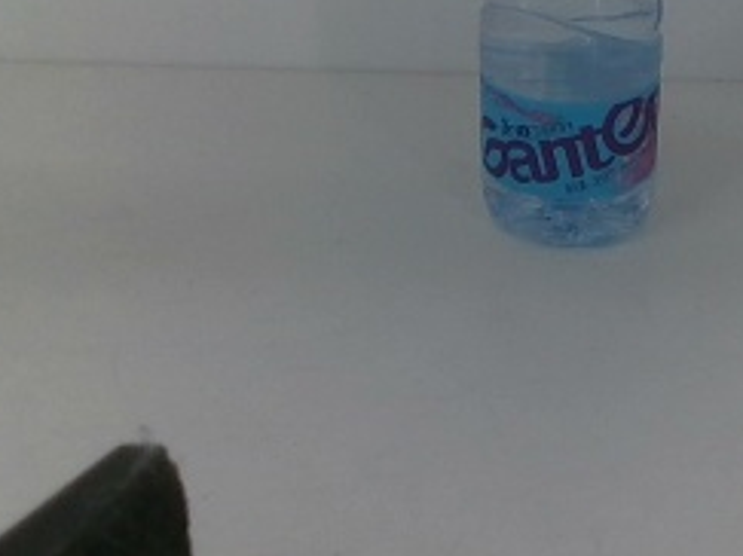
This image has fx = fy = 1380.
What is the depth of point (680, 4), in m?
0.635
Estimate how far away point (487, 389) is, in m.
0.436
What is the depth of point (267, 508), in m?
0.382
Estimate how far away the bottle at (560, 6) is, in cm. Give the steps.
Real size ~ 6.2 cm
Opposite edges: (484, 6), (658, 6)
Size in the image = 658 - 484 = 174 px
Depth = focal length * real size / size in the image = 1380 * 6.2 / 174 = 49.2 cm
